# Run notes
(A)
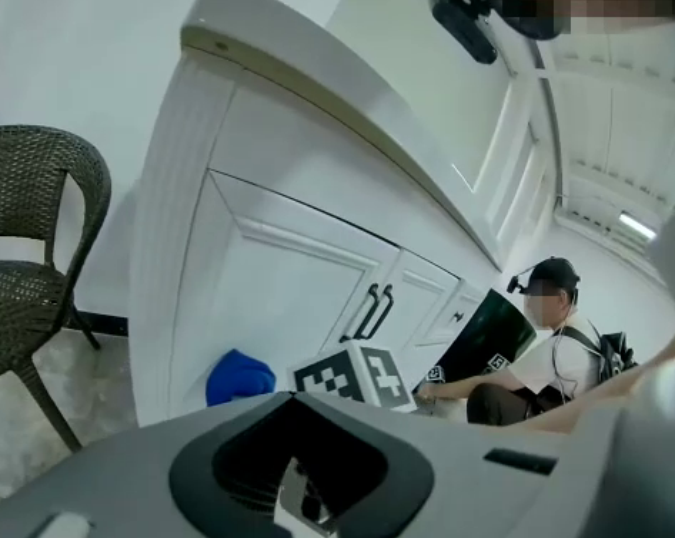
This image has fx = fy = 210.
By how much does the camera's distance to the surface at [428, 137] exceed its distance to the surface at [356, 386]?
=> 0.089 m.
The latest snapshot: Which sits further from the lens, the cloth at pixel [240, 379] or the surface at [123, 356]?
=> The surface at [123, 356].
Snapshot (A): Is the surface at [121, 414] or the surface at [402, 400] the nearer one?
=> The surface at [402, 400].
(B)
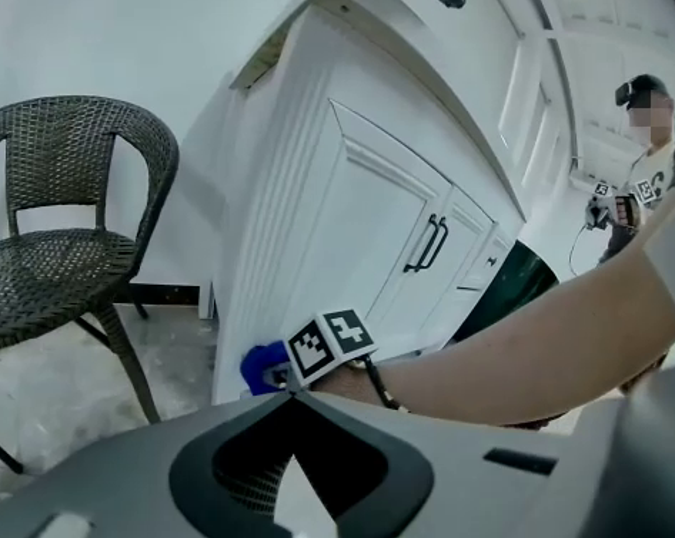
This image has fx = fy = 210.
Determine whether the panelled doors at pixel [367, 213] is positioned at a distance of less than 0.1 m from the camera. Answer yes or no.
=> No.
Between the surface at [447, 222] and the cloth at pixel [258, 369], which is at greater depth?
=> The surface at [447, 222].
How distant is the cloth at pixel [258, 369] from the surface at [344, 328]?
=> 0.177 m.
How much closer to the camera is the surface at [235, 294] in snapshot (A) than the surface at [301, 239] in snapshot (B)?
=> 0.052 m.
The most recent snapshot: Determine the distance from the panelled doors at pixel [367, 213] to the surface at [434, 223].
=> 0.159 m.
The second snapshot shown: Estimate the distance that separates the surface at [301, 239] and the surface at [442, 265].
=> 0.393 m.
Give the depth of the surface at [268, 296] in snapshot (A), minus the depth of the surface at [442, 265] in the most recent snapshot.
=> -0.272 m.
